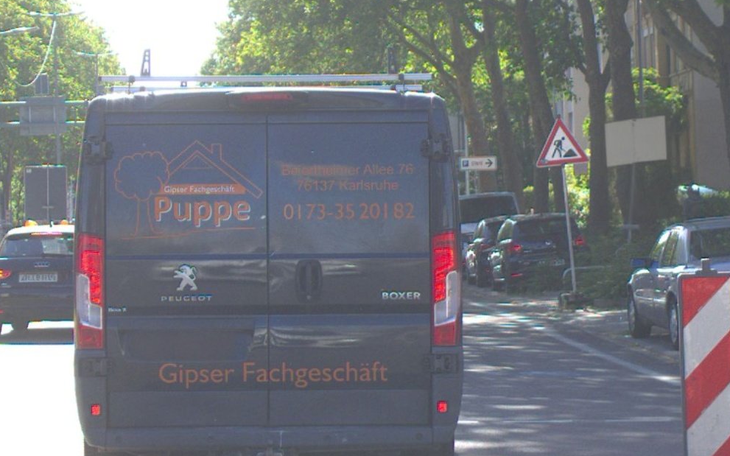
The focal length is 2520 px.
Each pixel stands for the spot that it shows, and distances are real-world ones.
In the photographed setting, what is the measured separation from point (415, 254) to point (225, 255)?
95 cm

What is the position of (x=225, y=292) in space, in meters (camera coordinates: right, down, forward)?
(-0.70, 0.32, 12.59)

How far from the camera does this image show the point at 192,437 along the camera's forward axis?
1253cm

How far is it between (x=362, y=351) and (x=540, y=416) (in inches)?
250

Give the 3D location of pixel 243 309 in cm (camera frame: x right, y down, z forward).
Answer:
(-61, 40, 1260)

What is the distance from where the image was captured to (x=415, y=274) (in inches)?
498

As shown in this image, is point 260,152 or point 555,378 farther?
point 555,378

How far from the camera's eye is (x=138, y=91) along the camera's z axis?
41.2ft

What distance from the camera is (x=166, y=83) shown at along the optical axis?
13712 millimetres

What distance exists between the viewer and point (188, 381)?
12.6 meters

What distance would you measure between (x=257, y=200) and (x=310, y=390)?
0.98 metres

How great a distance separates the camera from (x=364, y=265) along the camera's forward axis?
12601 mm

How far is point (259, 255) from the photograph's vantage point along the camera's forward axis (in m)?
12.6

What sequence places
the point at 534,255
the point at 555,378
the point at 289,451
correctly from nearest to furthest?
the point at 289,451
the point at 555,378
the point at 534,255

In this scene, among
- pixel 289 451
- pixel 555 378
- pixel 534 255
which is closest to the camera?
pixel 289 451

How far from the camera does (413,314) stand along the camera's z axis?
12.7 meters

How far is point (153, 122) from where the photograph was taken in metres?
12.6

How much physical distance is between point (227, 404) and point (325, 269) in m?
0.84

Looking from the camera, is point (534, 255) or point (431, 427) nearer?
point (431, 427)

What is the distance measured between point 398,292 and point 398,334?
0.21 metres

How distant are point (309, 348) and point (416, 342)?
54 cm

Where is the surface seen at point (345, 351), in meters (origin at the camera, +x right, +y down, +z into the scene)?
(-0.10, 0.61, 12.60)
